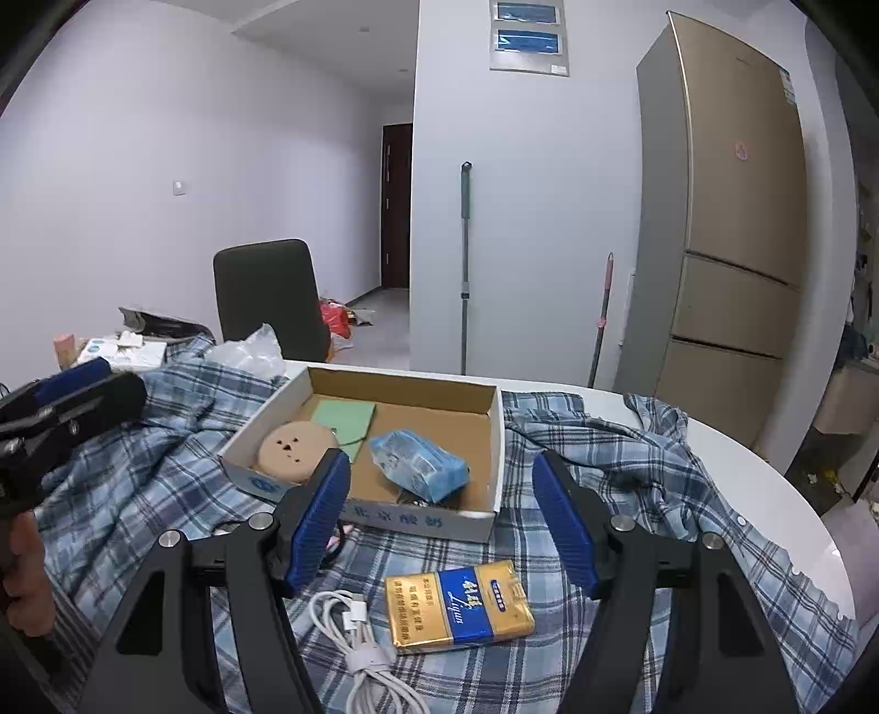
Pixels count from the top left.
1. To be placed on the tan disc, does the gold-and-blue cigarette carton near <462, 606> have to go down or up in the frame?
up
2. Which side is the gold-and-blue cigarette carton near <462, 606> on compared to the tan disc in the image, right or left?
right
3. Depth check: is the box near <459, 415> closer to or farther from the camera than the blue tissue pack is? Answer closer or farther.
farther
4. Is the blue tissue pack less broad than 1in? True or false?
false
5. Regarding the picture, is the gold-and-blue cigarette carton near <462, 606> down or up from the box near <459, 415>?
down
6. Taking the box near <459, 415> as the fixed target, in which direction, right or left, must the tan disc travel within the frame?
right
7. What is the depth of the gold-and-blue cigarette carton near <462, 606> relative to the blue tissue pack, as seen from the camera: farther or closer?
closer
